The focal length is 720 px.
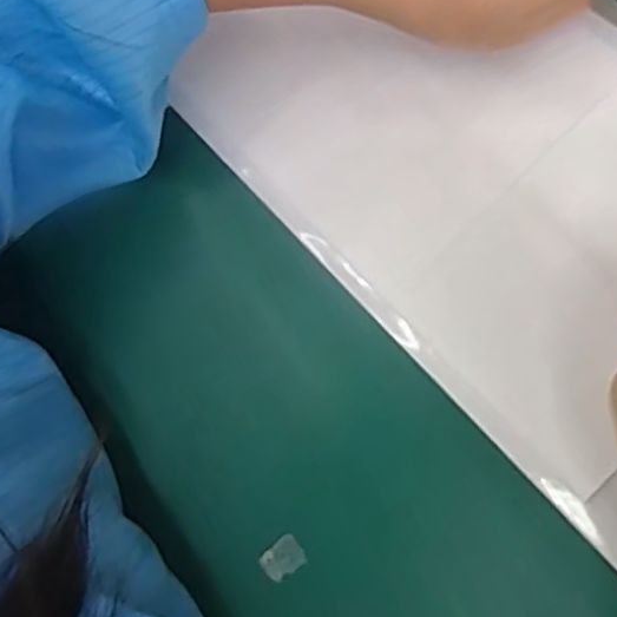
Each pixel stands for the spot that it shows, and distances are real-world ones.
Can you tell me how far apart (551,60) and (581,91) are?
1.6cm

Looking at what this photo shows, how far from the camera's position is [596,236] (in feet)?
0.921

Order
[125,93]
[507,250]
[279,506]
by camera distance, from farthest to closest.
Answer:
[279,506] > [507,250] > [125,93]

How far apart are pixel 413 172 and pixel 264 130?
6.4 cm

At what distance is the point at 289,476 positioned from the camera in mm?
332

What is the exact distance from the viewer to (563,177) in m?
0.282

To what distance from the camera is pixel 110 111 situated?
28.8 centimetres

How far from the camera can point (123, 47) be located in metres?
0.232

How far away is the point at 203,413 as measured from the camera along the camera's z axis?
0.331m

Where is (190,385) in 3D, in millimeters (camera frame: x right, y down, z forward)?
(-53, 30, 332)

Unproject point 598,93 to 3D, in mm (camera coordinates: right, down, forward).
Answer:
(112, -85, 278)

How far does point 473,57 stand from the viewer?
28.5cm

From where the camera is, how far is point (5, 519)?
228mm

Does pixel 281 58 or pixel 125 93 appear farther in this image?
pixel 281 58

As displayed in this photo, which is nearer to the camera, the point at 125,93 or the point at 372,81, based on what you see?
the point at 125,93

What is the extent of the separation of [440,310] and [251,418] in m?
0.098

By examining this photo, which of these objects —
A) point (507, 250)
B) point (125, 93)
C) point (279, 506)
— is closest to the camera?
point (125, 93)

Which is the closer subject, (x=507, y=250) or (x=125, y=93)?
(x=125, y=93)

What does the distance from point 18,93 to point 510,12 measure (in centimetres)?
16.9

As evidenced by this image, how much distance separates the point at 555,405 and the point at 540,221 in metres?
0.067

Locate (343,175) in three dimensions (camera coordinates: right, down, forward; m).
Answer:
(0.015, -0.057, 0.296)

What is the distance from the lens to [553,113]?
28.1 centimetres

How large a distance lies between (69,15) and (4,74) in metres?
0.029
